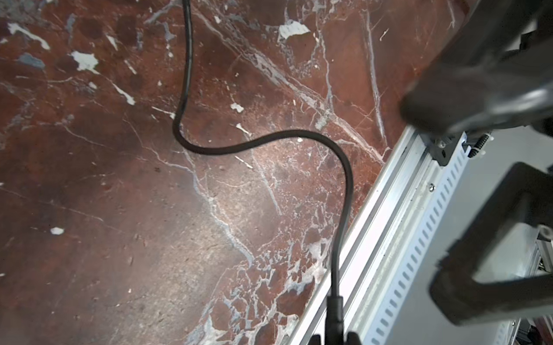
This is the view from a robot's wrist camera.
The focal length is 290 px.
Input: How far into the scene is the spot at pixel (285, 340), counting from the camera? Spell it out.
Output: Twenty-five centimetres.
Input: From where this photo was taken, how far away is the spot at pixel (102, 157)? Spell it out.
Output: Eighteen centimetres.
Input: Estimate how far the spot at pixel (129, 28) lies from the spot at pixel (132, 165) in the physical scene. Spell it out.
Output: Seven centimetres.
